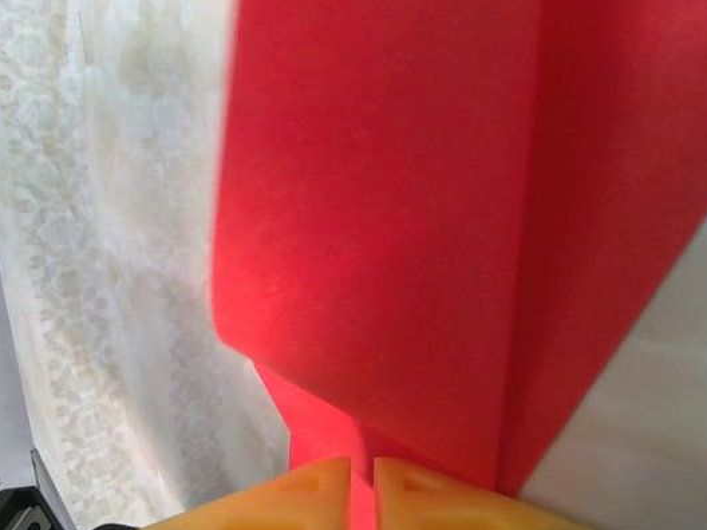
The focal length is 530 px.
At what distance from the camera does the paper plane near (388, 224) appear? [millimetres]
83 millimetres.
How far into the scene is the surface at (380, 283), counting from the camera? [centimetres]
8.6 centimetres.
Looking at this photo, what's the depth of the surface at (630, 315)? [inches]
2.3 inches.
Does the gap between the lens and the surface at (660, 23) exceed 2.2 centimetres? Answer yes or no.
Yes.
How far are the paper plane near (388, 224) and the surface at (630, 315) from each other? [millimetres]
37 millimetres.
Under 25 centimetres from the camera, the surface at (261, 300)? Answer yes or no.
Yes.
